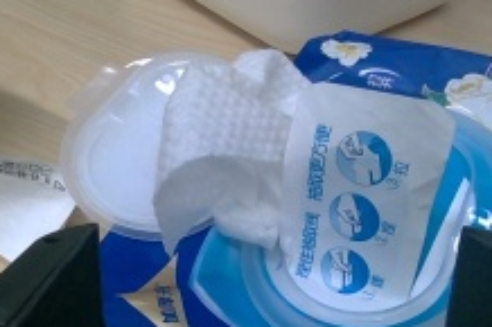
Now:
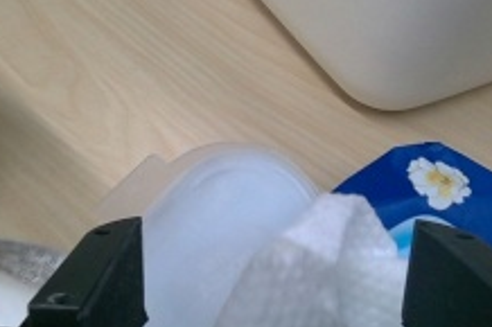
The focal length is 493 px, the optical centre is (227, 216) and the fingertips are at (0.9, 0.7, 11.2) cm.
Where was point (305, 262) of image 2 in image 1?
[233, 74]
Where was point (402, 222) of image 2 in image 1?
[322, 81]
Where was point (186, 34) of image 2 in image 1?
[133, 34]
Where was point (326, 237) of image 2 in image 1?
[250, 69]
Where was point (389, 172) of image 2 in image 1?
[309, 55]
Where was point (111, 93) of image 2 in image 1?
[73, 80]
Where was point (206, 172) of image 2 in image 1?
[155, 71]
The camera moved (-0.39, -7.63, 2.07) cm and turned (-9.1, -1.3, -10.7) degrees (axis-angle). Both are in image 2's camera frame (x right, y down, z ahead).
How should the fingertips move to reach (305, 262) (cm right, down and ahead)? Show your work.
In image 1: (233, 74)
Lens distortion: small
Without the rotation = (233, 74) rotated by (9.1, 1.3, 10.7) degrees = (280, -10)
Parallax in y = -10 - 262 = -272 px
Pixels from centre = -10 - 216 = -226 px
Depth = (focal length * move down - pixels from centre * move ahead) / parallax = (493 * (-7.63) - (-226) * 2.07) / (-272) = (-3761.59 - (-467.82)) / (-272) = -3293.77 / (-272) = 12.1 cm
Right of the camera = (x - centre x) * depth / focal length = (305 - 227) * 12.1 / 493 = 1.9 cm
Down from the camera = (y - centre y) * depth / focal length = (262 - 216) * 12.1 / 493 = 1.1 cm
From the fingertips = (right, down, depth) - fingertips = (1.9, 1.1, 12.1) - (0.9, 0.7, 11.2) = (1.0, 0.4, 0.9) cm
Is that point where the fingertips would close? maybe
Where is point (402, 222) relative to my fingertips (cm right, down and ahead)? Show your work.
In image 1: (322, 81)
Lens distortion: small
Without the rotation = (322, 81) rotated by (9.1, 1.3, 10.7) degrees = (372, 15)
Parallax in y = 15 - 222 = -207 px
Pixels from centre = 15 - 216 = -201 px
Depth = (focal length * move down - pixels from centre * move ahead) / parallax = (493 * (-7.63) - (-201) * 2.07) / (-207) = (-3761.59 - (-416.07)) / (-207) = -3345.52 / (-207) = 16.2 cm
Right of the camera = (x - centre x) * depth / focal length = (402 - 227) * 16.2 / 493 = 5.8 cm
Down from the camera = (y - centre y) * depth / focal length = (222 - 216) * 16.2 / 493 = 0.2 cm
From the fingertips = (right, down, depth) - fingertips = (5.8, 0.2, 16.2) - (0.9, 0.7, 11.2) = (4.9, -0.5, 5.0) cm
Is that point where the fingertips would close? no
